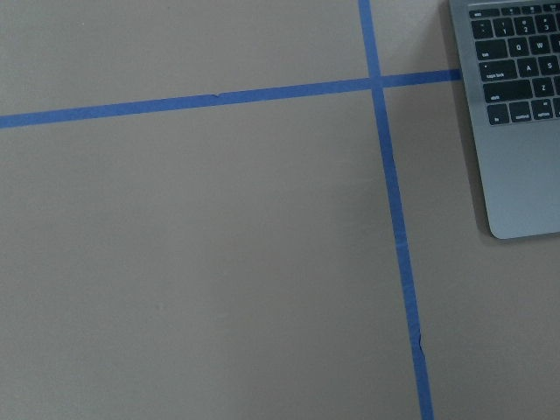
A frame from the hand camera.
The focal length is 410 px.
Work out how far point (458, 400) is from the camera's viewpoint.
about 316 mm
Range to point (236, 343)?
about 317 mm
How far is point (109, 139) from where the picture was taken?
about 327 mm
